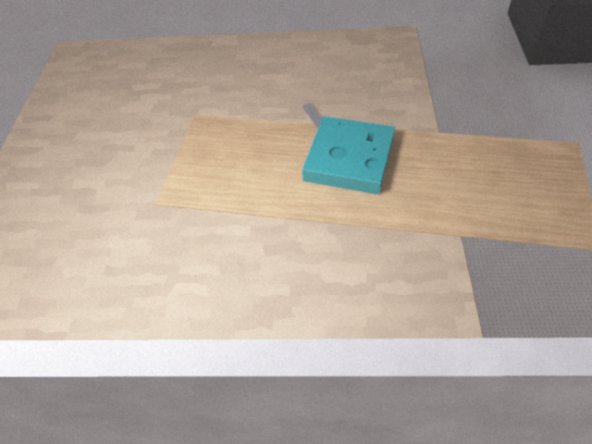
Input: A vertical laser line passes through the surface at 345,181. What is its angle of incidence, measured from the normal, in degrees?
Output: 89°.
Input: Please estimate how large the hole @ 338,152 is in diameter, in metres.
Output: 0.030 meters.
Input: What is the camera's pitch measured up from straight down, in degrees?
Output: 38°.
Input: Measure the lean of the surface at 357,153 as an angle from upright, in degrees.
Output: 90°.
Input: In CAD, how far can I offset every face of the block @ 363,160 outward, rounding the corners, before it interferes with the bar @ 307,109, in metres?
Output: 0.005 meters.
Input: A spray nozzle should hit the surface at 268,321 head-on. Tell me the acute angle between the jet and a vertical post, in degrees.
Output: 0°.
